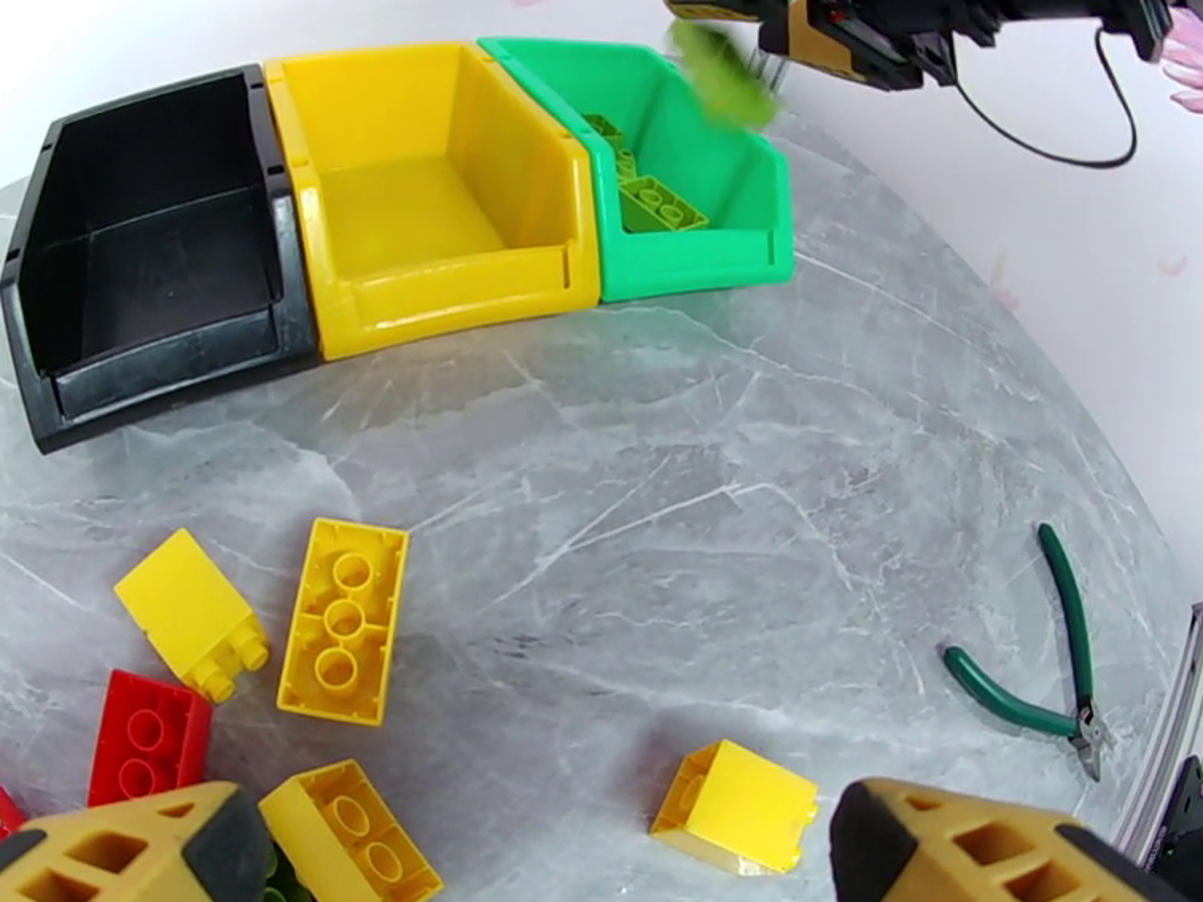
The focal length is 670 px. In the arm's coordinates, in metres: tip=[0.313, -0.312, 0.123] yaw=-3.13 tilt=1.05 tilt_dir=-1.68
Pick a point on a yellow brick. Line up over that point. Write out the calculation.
Yellow brick: pixel (352, 855)
Where the gripper would land: (483, 849)
Gap right in the image ≈ -0.039 m
Gap up in the image ≈ -0.006 m
Image right, in the arm's axes = (cos(yaw), sin(yaw)) = (cos(-3.13), sin(-3.13)) = (-1.000, -0.012)
Image up, in the arm's axes = (-sin(yaw), cos(yaw)) = (0.012, -1.000)
Move = gap right × image right + gap up × image up = -0.039 × (-1.000, -0.012) + (-0.006) × (0.012, -1.000) = (0.039, 0.006) m
Target = tip + move = (0.313, -0.312) + (0.039, 0.006) = (0.352, -0.306) m
Distance to move = √(0.039² + 0.006²) = 0.039 m
Lined up before the move (within 0.02 m)? 0.039 ≥ 0.02, so no
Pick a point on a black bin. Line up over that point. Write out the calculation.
Black bin: pixel (153, 277)
Where the gripper would land: (483, 849)
Gap right in the image ≈ -0.181 m
Gap up in the image ≈ 0.231 m
Image right, in the arm's axes = (cos(yaw), sin(yaw)) = (cos(-3.13), sin(-3.13)) = (-1.000, -0.012)
Image up, in the arm's axes = (-sin(yaw), cos(yaw)) = (0.012, -1.000)
Move = gap right × image right + gap up × image up = -0.181 × (-1.000, -0.012) + 0.231 × (0.012, -1.000) = (0.184, -0.229) m
Target = tip + move = (0.313, -0.312) + (0.184, -0.229) = (0.497, -0.541) m
Distance to move = √(0.184² + (-0.229)²) = 0.294 m
Lined up before the move (within 0.02 m)? 0.294 ≥ 0.02, so no
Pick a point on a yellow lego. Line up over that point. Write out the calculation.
Yellow lego: pixel (206, 632)
Where the gripper would land: (483, 849)
Gap right in the image ≈ -0.088 m
Gap up in the image ≈ 0.053 m
Image right, in the arm's axes = (cos(yaw), sin(yaw)) = (cos(-3.13), sin(-3.13)) = (-1.000, -0.012)
Image up, in the arm's axes = (-sin(yaw), cos(yaw)) = (0.012, -1.000)
Move = gap right × image right + gap up × image up = -0.088 × (-1.000, -0.012) + 0.053 × (0.012, -1.000) = (0.089, -0.052) m
Target = tip + move = (0.313, -0.312) + (0.089, -0.052) = (0.402, -0.364) m
Distance to move = √(0.089² + (-0.052)²) = 0.103 m
Lined up before the move (within 0.02 m)? 0.103 ≥ 0.02, so no
